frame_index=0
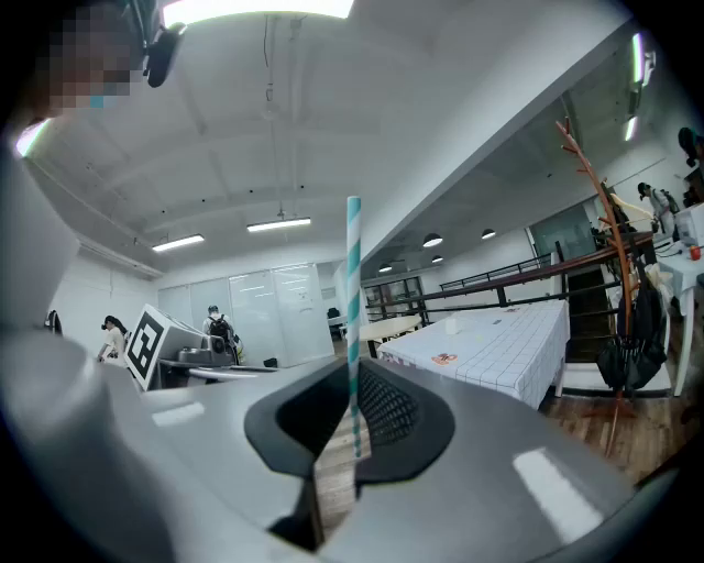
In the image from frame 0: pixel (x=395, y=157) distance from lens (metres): 2.16
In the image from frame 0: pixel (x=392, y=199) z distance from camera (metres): 2.49
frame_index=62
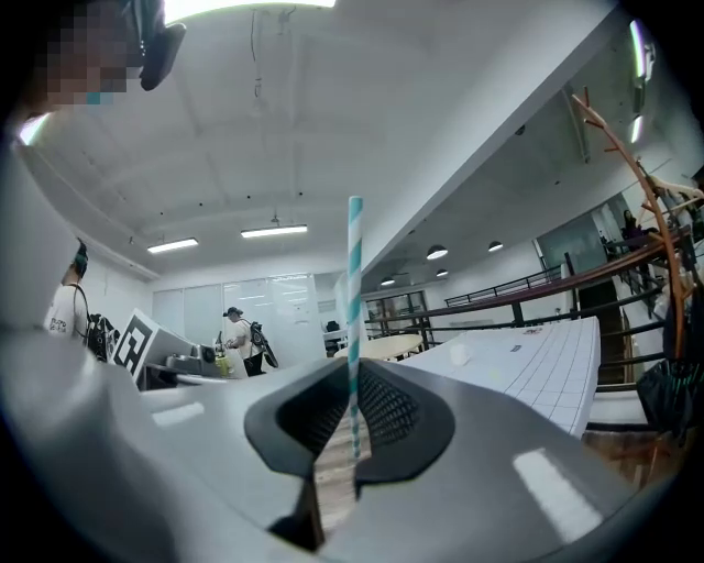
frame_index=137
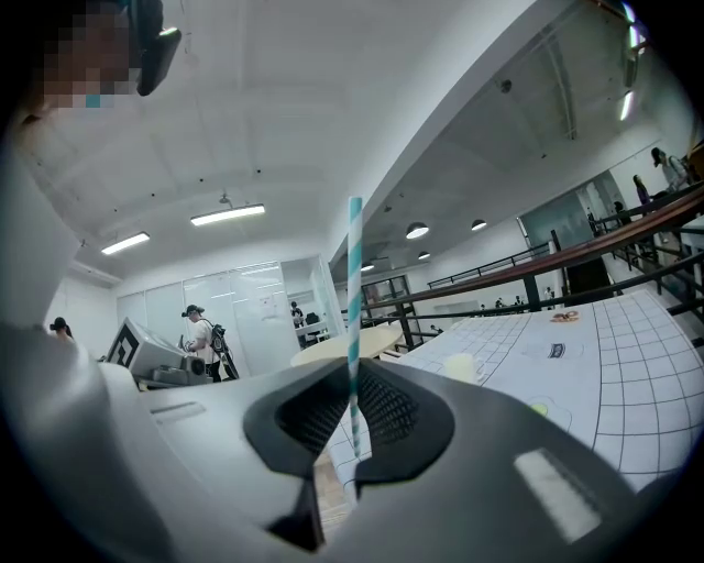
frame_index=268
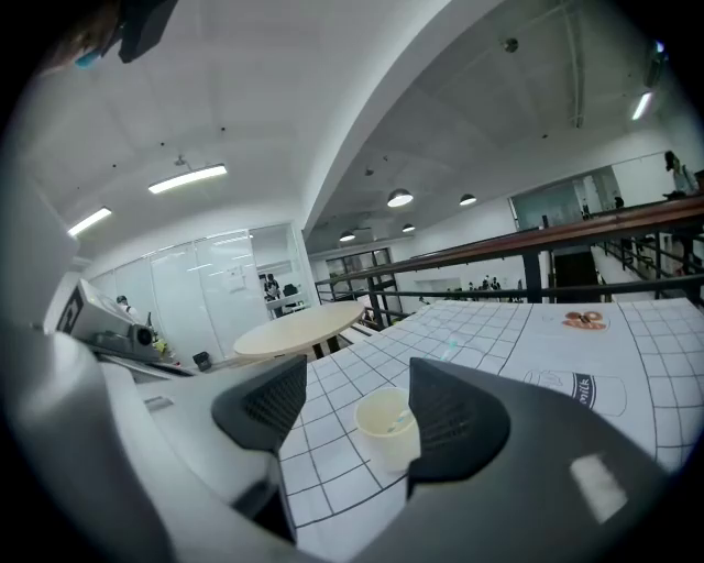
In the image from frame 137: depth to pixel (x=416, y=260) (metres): 6.57
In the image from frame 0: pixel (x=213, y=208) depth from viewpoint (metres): 2.68
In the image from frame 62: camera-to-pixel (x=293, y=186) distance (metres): 2.86
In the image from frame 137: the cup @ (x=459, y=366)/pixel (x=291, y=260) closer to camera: cup @ (x=459, y=366)
